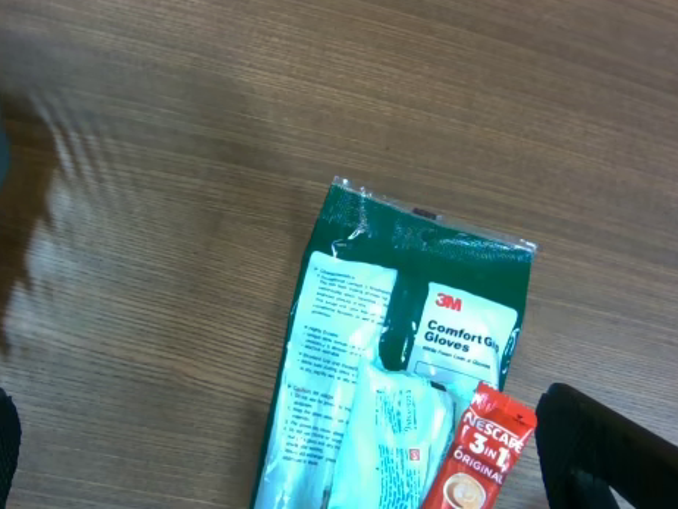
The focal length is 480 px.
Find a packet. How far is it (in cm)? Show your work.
Location: (498, 421)
Opposite edges: (452, 445), (506, 474)
Size in the image = sqrt((506 - 452)^2 + (474 - 445)^2) = 61 px
Actual size ≈ 2.8 cm
Distance = focal length * actual size / size in the image = 480 * 2.8 / 61 = 22.0 cm
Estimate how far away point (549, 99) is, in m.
0.343
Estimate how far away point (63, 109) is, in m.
0.292
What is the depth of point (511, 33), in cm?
35.1
